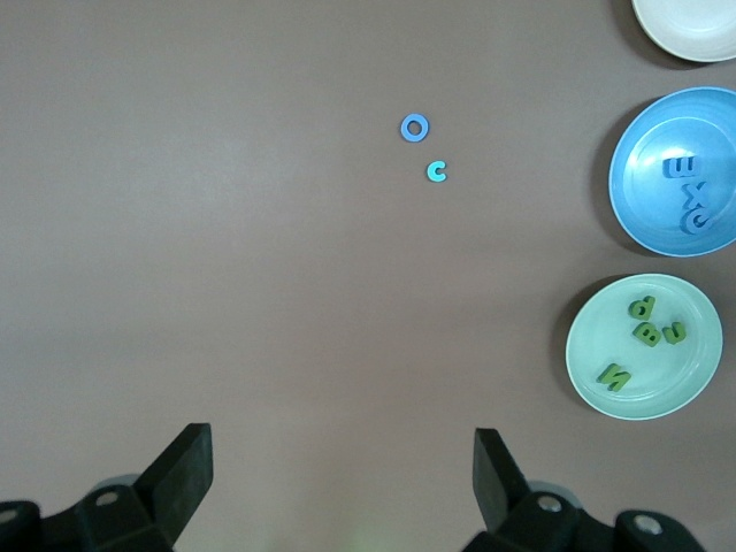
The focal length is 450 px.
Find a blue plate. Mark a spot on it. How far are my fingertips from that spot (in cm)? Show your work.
Where the fingertips would meet: at (343, 449), depth ≈ 16.4 cm
Blue plate: at (673, 166), depth ≈ 54.1 cm
Ahead = object depth − fingertip depth = 54.1 − 16.4 = 37.7 cm
Right of the fingertips ≈ 38.0 cm
Down from the fingertips ≈ -20.3 cm
Total distance = √(ahead² + right² + down²) = √(37.7² + 38.0² + (-20.3)²) = 57.2 cm
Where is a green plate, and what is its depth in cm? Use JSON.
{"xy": [671, 373], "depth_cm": 59.4}
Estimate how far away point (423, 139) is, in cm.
55.3
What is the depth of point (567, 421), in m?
0.618
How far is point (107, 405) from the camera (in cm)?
63.3
